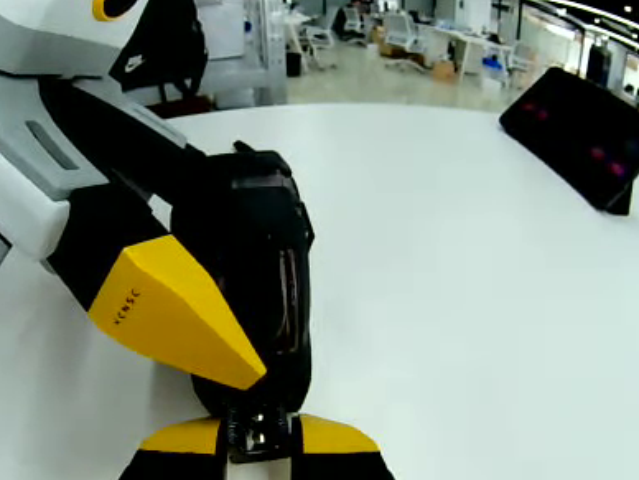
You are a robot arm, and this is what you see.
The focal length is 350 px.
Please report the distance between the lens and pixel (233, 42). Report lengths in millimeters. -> Approx. 982mm.
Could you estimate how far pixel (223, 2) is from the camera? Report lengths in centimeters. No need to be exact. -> Approx. 87cm.
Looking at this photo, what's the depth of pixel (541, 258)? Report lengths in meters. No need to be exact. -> Approx. 0.22m.
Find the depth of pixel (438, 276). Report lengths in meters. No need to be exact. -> Approx. 0.20m.
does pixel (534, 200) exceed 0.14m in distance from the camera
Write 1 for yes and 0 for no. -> 1
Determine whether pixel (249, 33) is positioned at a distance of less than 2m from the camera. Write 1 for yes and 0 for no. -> 1
